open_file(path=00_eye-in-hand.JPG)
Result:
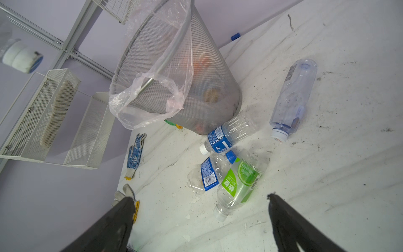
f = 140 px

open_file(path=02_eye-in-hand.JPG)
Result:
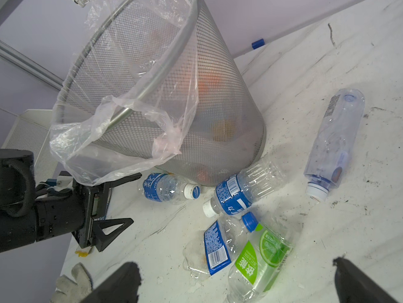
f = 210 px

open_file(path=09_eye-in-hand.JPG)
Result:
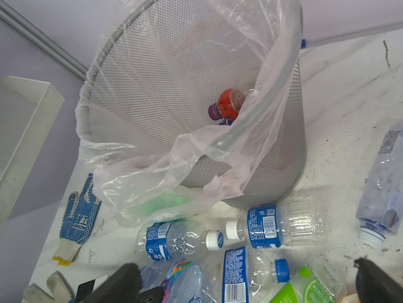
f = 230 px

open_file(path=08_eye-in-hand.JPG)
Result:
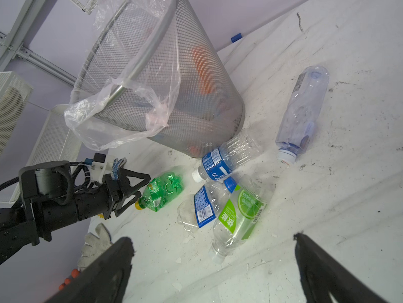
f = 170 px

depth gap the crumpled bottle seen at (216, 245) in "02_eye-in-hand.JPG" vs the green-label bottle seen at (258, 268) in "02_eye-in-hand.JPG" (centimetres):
8.0
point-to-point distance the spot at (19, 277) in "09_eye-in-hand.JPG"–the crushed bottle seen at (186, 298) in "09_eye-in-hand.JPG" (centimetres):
54.7
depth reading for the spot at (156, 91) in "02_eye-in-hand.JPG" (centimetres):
20.8
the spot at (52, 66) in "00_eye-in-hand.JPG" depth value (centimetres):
63.1
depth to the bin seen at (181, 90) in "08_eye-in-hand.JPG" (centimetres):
25.6
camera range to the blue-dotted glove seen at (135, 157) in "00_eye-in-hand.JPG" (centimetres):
68.8
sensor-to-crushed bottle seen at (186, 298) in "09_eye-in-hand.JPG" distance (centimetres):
33.8
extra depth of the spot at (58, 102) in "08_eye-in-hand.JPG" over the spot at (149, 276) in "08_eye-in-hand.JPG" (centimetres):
27.6
